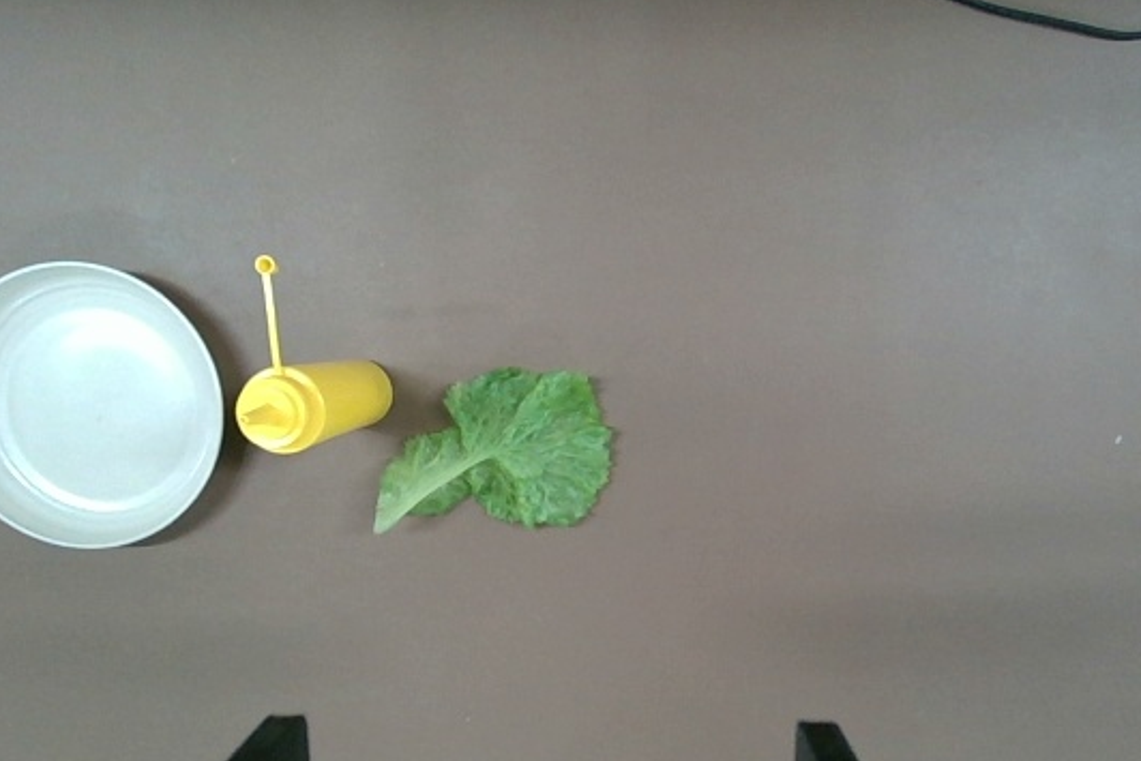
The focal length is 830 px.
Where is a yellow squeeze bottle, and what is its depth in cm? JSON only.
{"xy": [292, 408], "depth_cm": 43.6}
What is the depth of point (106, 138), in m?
0.567
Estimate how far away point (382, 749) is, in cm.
61.7
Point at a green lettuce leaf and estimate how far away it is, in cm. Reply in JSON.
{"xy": [526, 451], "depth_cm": 57.0}
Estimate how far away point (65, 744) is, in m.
0.620
